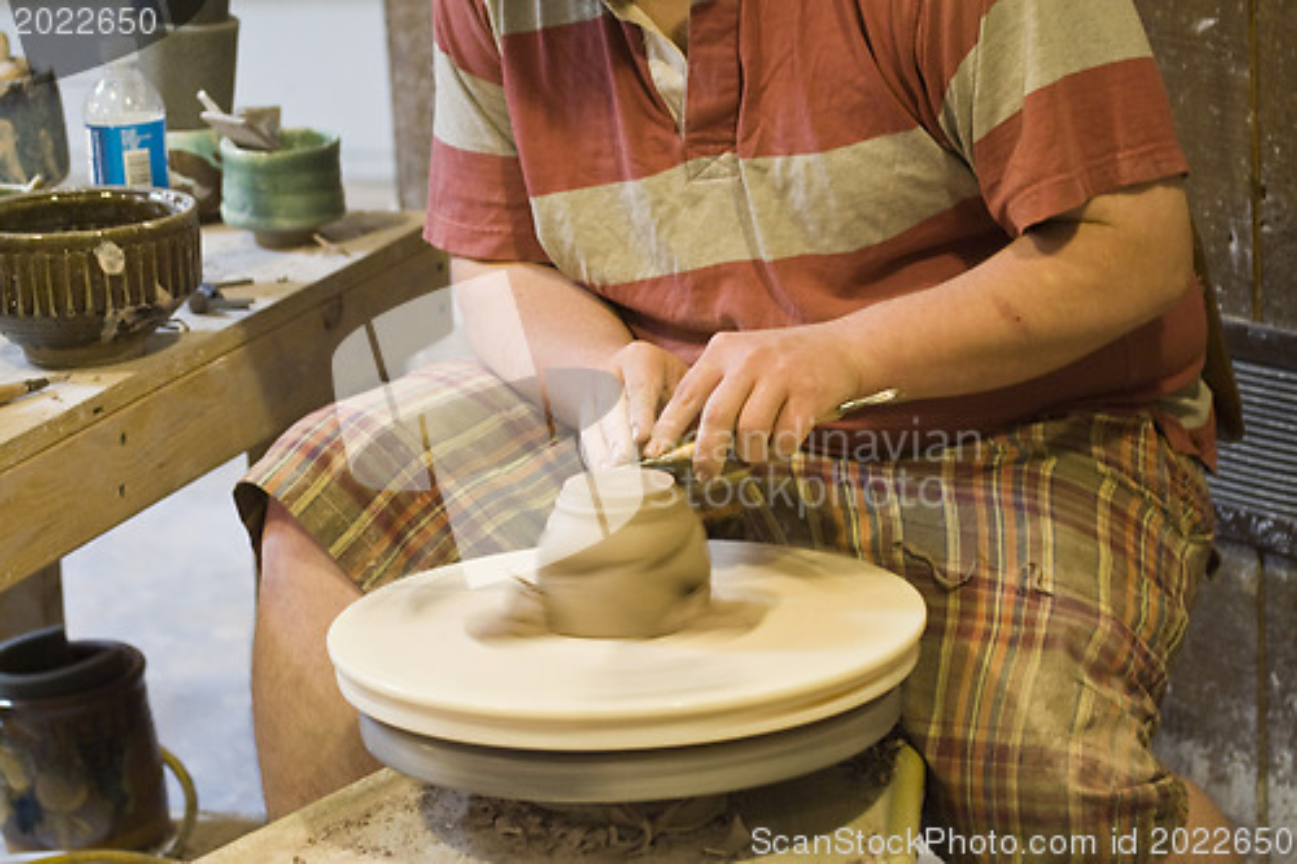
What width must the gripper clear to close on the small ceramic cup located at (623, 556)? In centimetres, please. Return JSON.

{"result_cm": 10.6}

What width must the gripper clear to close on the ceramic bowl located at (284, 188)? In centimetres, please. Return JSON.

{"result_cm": 9.4}

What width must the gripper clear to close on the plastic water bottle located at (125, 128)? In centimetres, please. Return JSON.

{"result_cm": 6.5}

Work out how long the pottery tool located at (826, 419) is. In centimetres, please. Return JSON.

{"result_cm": 16.2}

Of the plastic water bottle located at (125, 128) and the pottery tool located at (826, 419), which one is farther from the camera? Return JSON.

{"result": "plastic water bottle"}

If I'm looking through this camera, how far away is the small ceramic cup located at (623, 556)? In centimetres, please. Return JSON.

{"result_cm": 153.7}

